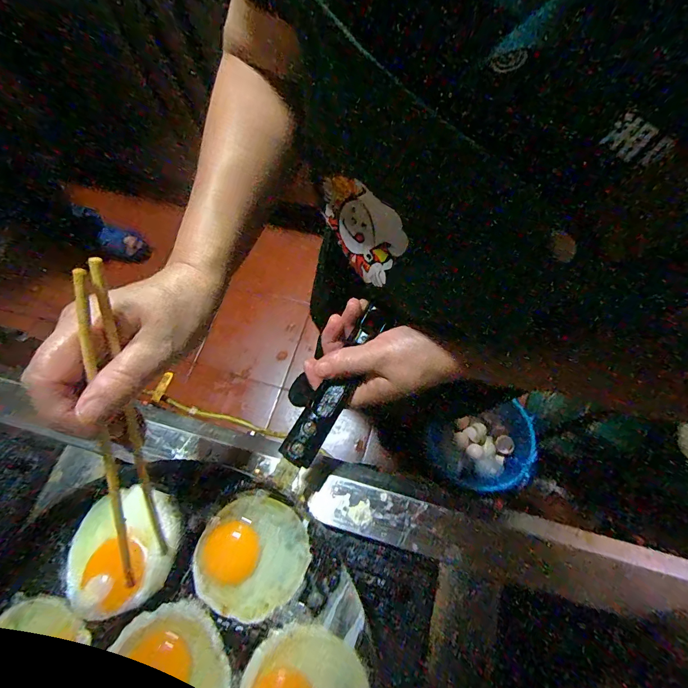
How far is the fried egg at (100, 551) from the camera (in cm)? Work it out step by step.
Opposite edges: (121, 489), (121, 614)
Physical size: about 9.5 cm
Size in pixels = 614 - 489 = 125 px
Focal length: about 390 px
Depth = focal length * physical size / size in pixels = 390 * 9.5 / 125 = 29.6 cm
